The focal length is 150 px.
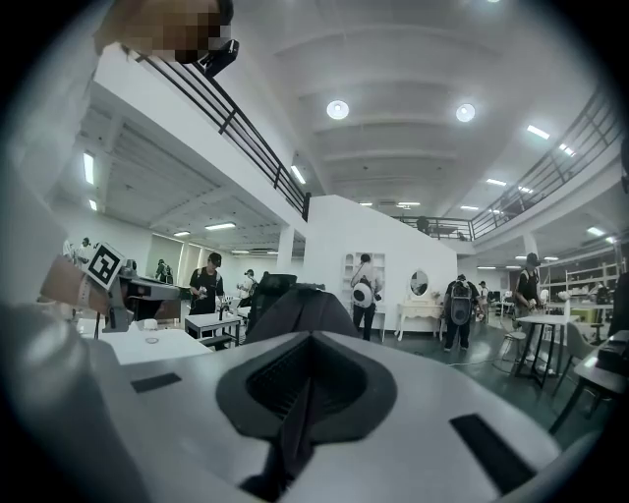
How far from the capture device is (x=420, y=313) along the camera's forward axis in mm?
2521

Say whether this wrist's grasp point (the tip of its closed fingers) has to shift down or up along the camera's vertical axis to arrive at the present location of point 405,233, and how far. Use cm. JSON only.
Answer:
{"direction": "up", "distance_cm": 57.4}

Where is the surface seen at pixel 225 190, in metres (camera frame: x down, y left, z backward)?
(-1.056, 1.447, -2.080)

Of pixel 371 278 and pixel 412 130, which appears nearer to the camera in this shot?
pixel 371 278

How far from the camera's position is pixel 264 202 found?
2314 mm

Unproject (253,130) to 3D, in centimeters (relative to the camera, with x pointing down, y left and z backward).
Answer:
(-214.9, 106.1, -199.2)

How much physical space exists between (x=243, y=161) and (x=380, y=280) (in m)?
2.756

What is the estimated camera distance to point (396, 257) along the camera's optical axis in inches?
123.66

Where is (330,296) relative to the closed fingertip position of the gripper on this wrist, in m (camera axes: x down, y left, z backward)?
(0.028, -0.038, -0.178)

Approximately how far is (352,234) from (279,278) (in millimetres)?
2730

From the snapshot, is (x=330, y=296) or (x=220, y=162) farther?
(x=220, y=162)

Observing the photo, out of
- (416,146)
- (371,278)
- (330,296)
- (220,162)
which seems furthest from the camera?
(416,146)

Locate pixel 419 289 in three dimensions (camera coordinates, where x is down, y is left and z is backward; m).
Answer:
(0.773, -2.354, -2.907)

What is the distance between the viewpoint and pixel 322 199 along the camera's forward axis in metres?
3.921

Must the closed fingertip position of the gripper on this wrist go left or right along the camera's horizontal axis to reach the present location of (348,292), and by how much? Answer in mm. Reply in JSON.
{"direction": "right", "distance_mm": 741}

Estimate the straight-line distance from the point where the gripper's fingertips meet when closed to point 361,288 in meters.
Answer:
2.006

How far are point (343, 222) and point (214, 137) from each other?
3.084 metres

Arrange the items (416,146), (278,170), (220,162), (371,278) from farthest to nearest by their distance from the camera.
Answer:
(416,146) > (278,170) > (371,278) > (220,162)

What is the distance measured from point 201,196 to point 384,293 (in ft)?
13.852

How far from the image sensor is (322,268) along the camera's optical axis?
11.670 feet

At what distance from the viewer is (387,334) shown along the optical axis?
2905 millimetres

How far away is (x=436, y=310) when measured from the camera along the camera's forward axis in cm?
243.3

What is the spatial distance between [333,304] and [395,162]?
20.537 ft

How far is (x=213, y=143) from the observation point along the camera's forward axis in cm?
133.1

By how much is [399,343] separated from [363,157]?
5749 millimetres

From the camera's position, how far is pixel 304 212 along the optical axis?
395.8cm

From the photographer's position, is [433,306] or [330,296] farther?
[433,306]
